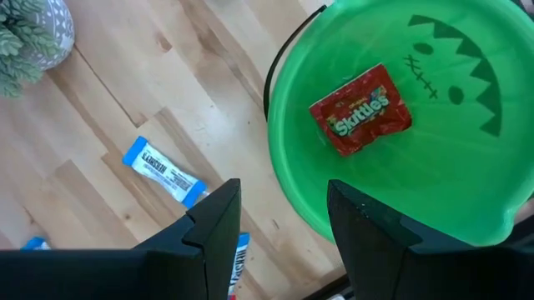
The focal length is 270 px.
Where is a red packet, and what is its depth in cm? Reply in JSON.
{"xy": [362, 112], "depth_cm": 27.3}
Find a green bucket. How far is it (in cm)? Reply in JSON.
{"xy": [447, 170], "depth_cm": 21.5}
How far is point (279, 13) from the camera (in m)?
0.28
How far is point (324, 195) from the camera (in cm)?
19.5
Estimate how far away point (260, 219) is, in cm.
31.4
